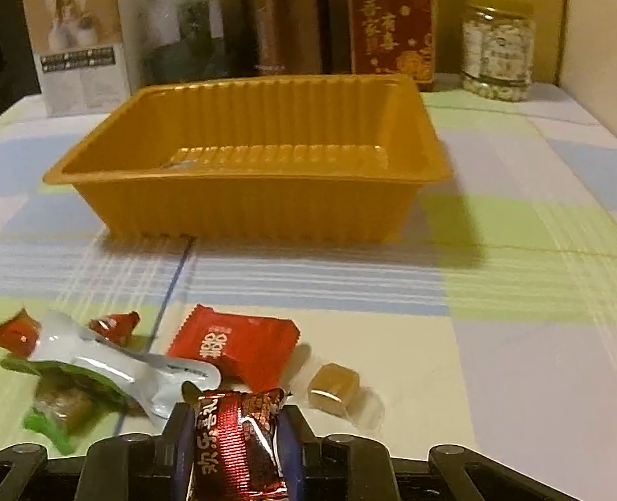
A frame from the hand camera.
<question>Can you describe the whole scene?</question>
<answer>An orange plastic tray stands on a table covered with a pastel checked cloth, with several wrapped sweets lying in front of it. A black gripper at the bottom edge is holding or touching a shiny red packet. Boxes and a jar with a pale lid stand at the back of the table.</answer>
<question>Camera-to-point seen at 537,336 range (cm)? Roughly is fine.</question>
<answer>The point seen at 537,336 sits about 27 cm away.</answer>
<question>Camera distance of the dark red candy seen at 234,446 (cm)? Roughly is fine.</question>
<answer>It's roughly 12 cm from the lens.</answer>
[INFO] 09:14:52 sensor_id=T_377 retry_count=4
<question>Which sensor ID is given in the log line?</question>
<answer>T_377</answer>
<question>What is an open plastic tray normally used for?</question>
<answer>It is used for holding or carrying small items.</answer>
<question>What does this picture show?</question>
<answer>It shows a black gripper at a shiny red wrapped sweet, with other sweets and an orange tray on a checked tablecloth.</answer>
